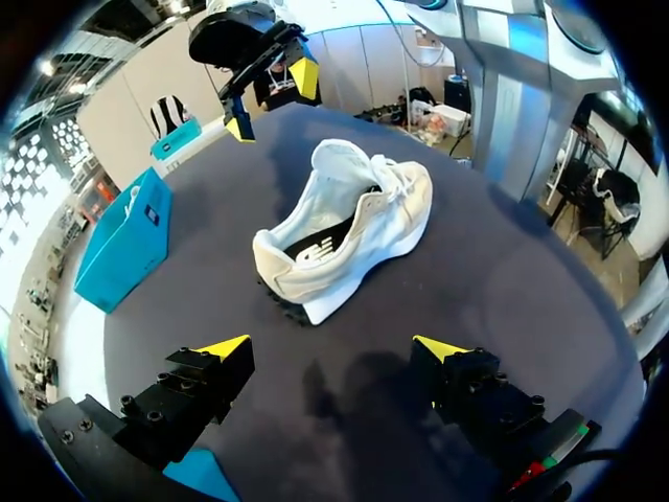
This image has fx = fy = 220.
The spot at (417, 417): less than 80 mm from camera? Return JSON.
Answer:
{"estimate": false}
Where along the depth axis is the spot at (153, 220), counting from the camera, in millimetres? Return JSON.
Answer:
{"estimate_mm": 406}
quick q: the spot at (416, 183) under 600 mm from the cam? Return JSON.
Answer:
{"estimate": true}
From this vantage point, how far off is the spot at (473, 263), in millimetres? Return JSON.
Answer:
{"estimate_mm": 259}
